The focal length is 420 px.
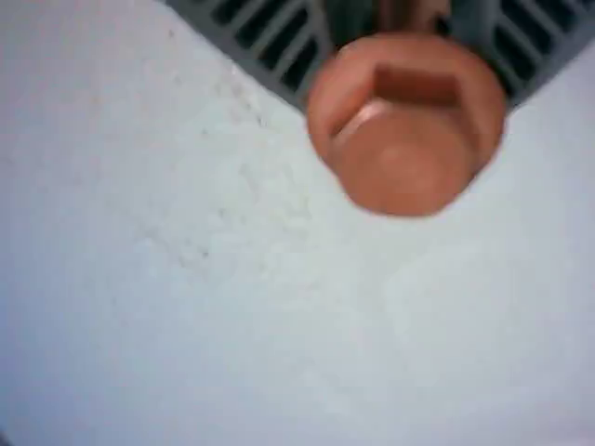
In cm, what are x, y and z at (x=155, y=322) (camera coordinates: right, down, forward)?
(-7.8, 5.5, 23.2)

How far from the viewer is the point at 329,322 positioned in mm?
249

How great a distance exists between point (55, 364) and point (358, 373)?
0.532 ft

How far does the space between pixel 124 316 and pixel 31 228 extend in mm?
73

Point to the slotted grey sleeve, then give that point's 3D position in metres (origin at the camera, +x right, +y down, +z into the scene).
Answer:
(269, 37), at (-0.005, -0.034, 0.077)

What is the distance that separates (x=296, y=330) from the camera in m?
0.24

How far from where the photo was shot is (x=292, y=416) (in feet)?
0.75

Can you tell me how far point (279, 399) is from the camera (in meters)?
0.23

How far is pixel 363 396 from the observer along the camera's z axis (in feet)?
0.79

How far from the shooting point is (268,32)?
0.08 meters

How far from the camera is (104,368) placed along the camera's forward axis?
0.720ft

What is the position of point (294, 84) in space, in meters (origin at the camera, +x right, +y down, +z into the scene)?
(-0.001, -0.027, 0.082)

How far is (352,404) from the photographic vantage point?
9.32 inches

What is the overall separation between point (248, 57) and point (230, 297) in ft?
0.61

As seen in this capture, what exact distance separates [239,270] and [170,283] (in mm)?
40
